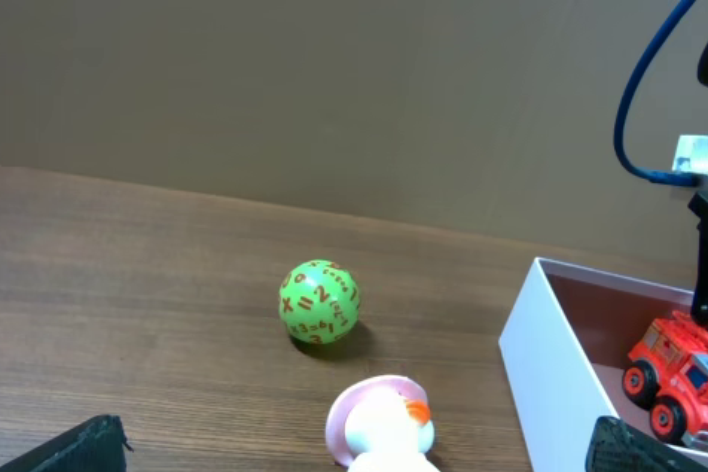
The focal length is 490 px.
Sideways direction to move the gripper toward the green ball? left
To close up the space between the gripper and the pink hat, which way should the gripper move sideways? right
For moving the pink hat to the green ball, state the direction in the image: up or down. up
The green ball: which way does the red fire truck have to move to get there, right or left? left
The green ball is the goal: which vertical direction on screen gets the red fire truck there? up
